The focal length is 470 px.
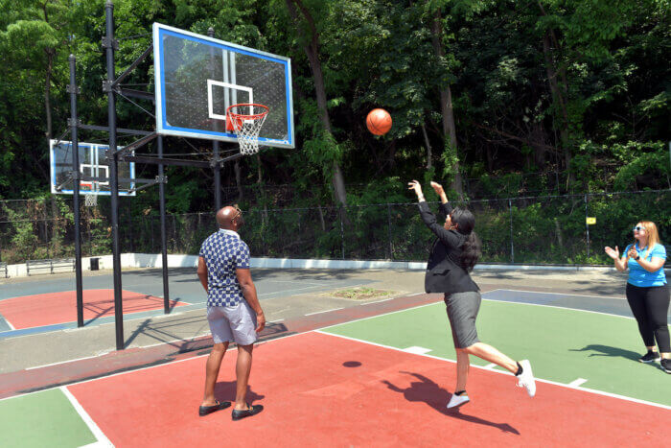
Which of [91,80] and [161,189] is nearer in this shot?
[161,189]

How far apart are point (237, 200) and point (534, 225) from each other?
1831cm

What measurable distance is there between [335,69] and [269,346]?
61.7 ft

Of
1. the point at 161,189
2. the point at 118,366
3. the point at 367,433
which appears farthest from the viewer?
the point at 161,189

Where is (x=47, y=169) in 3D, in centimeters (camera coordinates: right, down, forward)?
(-1971, -374, 3212)

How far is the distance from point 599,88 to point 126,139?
26162 millimetres

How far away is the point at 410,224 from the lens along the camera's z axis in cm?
1892

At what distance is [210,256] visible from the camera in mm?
4520

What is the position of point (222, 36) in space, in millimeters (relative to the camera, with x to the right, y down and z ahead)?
(-5370, -8913, 22391)

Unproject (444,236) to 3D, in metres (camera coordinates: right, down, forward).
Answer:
(0.98, 0.11, 4.25)

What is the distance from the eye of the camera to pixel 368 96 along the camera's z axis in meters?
21.4

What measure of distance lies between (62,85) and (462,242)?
3646cm

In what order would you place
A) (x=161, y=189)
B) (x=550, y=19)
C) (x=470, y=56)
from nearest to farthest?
1. (x=161, y=189)
2. (x=550, y=19)
3. (x=470, y=56)

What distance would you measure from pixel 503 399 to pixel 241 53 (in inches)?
293

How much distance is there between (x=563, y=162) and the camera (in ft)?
70.7

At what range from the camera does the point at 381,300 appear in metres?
11.1

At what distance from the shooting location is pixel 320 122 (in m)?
21.2

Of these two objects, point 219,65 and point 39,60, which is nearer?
point 219,65

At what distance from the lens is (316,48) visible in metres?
21.1

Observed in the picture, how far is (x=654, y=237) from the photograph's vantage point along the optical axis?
5520 mm

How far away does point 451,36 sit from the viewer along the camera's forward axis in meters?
20.6

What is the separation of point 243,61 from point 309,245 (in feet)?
45.3

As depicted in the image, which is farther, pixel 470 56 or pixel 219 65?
pixel 470 56
